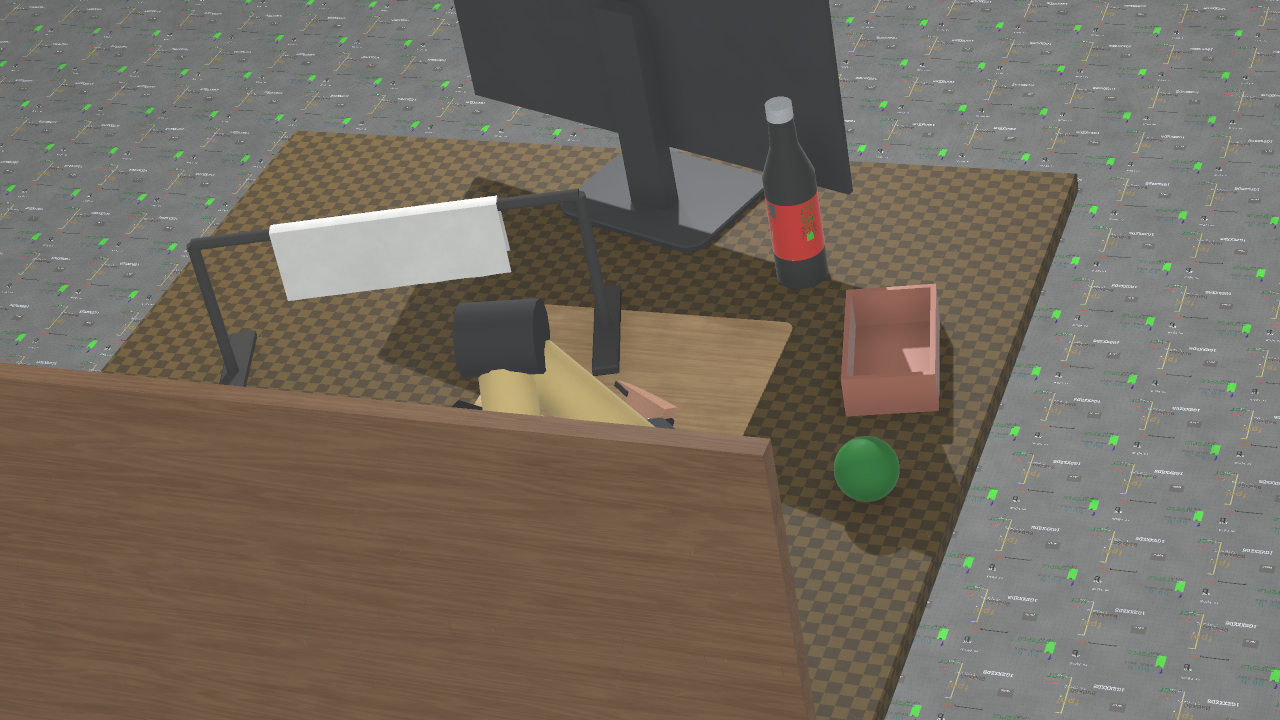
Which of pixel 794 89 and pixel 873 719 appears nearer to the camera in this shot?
pixel 873 719

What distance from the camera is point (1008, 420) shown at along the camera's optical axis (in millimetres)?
3892

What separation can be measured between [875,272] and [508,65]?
0.56m

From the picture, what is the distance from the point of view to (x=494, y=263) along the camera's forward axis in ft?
8.94

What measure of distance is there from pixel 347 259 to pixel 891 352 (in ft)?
2.01

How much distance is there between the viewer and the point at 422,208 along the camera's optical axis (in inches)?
106.14

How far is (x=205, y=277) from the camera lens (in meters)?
2.75

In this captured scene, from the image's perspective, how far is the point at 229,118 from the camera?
5.08 meters

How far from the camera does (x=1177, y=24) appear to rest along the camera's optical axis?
4780 millimetres

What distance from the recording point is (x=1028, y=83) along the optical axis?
4.69 metres

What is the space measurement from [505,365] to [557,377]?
0.189 feet

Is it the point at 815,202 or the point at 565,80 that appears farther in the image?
the point at 565,80

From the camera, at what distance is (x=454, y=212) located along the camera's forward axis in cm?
268.9

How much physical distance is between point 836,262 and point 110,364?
34.23 inches

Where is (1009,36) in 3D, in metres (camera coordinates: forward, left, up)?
(4.845, -0.732, 0.641)

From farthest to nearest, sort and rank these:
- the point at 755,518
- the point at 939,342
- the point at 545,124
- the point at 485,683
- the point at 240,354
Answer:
the point at 545,124 > the point at 240,354 > the point at 939,342 > the point at 485,683 > the point at 755,518

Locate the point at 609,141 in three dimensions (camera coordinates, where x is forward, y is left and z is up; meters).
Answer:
(4.767, 0.059, 0.426)
